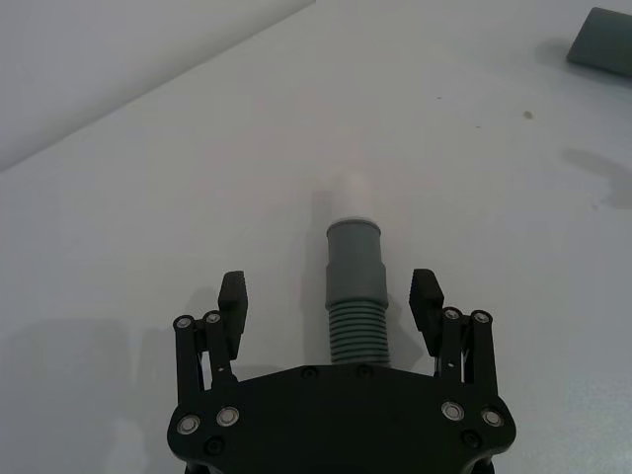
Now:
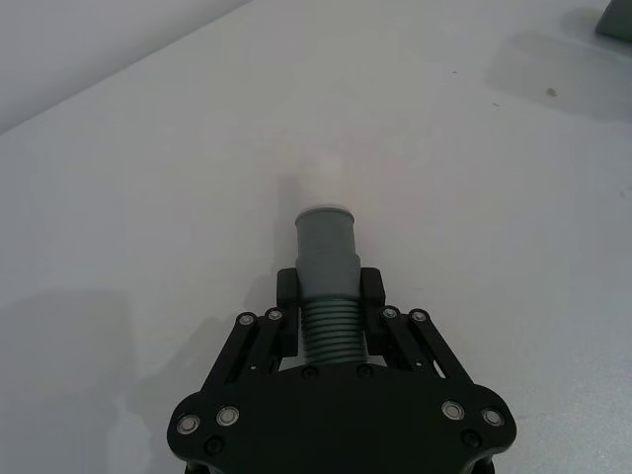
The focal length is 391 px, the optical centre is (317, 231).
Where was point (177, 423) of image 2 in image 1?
on the gripper
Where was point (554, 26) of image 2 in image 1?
[530, 55]
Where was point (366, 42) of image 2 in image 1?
[358, 73]
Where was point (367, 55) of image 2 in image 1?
[359, 85]
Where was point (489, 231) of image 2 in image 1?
[472, 242]
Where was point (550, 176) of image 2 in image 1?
[528, 191]
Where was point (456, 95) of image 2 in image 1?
[441, 119]
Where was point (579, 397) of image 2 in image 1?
[557, 393]
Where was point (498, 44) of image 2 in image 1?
[478, 73]
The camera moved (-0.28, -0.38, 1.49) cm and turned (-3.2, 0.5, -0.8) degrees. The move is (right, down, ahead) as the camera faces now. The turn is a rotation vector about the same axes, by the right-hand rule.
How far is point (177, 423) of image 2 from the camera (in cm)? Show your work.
Same point in image 1: it moves with the camera, so can't triangulate
Estimated depth ≈ 9.1 cm
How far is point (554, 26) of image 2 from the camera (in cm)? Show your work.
Same point in image 1: (530, 55)
Lens distortion: small
With the camera's turn undone = (530, 55) rotated by (3.2, -0.5, 0.8) degrees = (534, 32)
Shift in x = 534 − 554 = -20 px
Pixels from centre = 534 − 317 = 217 px
Depth = (focal length × move right − pixels from centre × move ahead) ÷ shift = (391 × (-0.28) − 217 × 1.49) ÷ (-20) = (-109.48 − 323.33) ÷ (-20) = -432.81 ÷ (-20) = 21.6 cm
